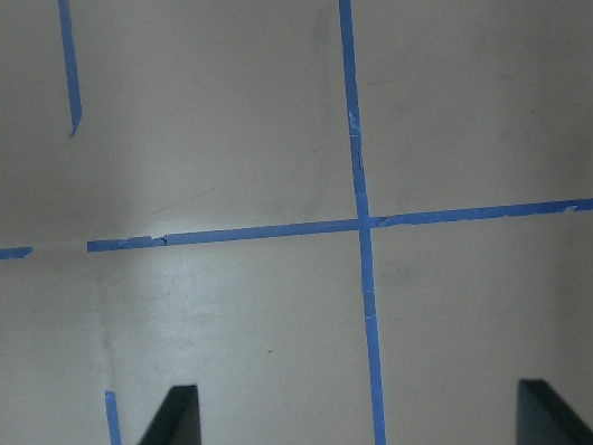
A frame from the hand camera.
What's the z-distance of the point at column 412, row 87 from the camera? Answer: 436 millimeters
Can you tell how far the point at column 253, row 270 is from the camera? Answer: 469 millimeters
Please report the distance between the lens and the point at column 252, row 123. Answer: 452 millimeters
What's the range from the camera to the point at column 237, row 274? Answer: 471 millimeters
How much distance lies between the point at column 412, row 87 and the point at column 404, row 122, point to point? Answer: 30 millimeters
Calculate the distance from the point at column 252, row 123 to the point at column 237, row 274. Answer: 136 millimeters
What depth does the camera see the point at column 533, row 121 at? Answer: 431 millimeters
